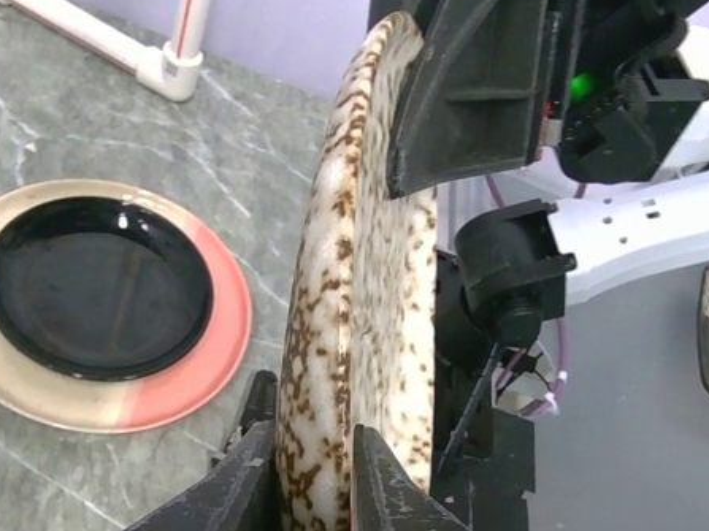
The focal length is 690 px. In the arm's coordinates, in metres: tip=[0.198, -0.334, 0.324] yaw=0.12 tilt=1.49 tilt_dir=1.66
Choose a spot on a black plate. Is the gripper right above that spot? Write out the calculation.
Black plate: pixel (94, 286)
Spot straight below the gripper: (319, 439)
Gap right in the picture ≈ -0.081 m
Gap up in the picture ≈ 0.241 m
Picture right, in the arm's axes = (cos(yaw), sin(yaw)) = (cos(0.12), sin(0.12)) = (0.993, 0.120)
Picture up, in the arm's axes = (-sin(yaw), cos(yaw)) = (-0.120, 0.993)
Move = gap right · picture right + gap up · picture up = -0.081 · (0.993, 0.120) + 0.241 · (-0.120, 0.993) = (-0.109, 0.230) m
Goal = tip + move = (0.198, -0.334) + (-0.109, 0.230) = (0.089, -0.104) m
Length of the move = √((-0.109)² + 0.230²) = 0.255 m
Lined up (within 0.02 m)? 0.255 ≥ 0.02, so no
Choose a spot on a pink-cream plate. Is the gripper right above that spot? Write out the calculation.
Pink-cream plate: pixel (208, 332)
Spot straight below the gripper: (319, 439)
Gap right in the picture ≈ 0.003 m
Gap up in the picture ≈ 0.226 m
Picture right, in the arm's axes = (cos(yaw), sin(yaw)) = (cos(0.12), sin(0.12)) = (0.993, 0.120)
Picture up, in the arm's axes = (-sin(yaw), cos(yaw)) = (-0.120, 0.993)
Move = gap right · picture right + gap up · picture up = 0.003 · (0.993, 0.120) + 0.226 · (-0.120, 0.993) = (-0.024, 0.225) m
Goal = tip + move = (0.198, -0.334) + (-0.024, 0.225) = (0.174, -0.109) m
Length of the move = √((-0.024)² + 0.225²) = 0.226 m
Lined up (within 0.02 m)? 0.226 ≥ 0.02, so no
